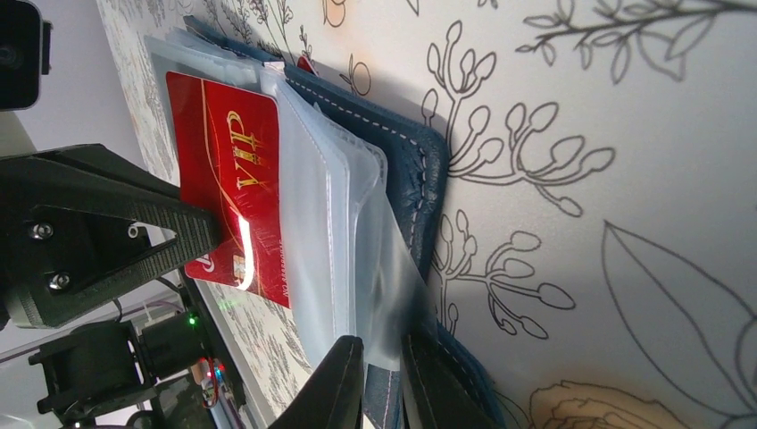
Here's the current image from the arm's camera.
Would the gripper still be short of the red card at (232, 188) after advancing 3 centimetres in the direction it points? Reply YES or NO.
YES

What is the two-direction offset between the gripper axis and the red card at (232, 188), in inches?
You'd move 2.1 inches left and 0.9 inches up.

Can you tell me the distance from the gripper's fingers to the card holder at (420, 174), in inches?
1.9 inches away.

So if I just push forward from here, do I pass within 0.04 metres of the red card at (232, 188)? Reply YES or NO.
NO

